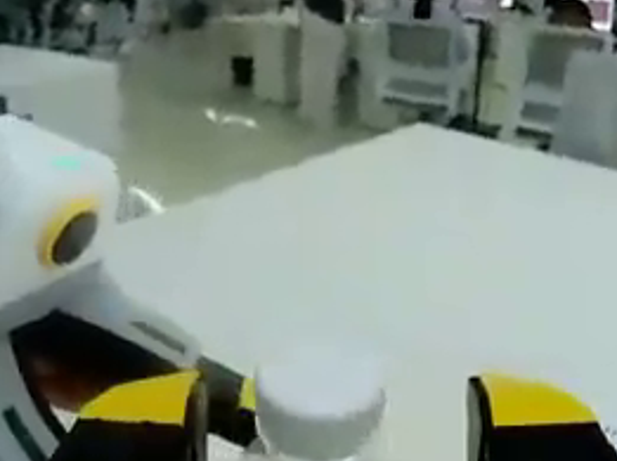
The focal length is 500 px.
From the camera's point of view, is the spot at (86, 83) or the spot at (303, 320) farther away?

The spot at (86, 83).

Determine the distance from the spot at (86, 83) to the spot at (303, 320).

167.9 centimeters.

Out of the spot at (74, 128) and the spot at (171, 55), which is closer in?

The spot at (74, 128).

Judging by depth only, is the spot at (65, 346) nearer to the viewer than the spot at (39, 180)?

No.

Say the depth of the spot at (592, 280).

44.9 centimeters.

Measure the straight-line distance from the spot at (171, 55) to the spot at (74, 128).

347.2 centimeters.

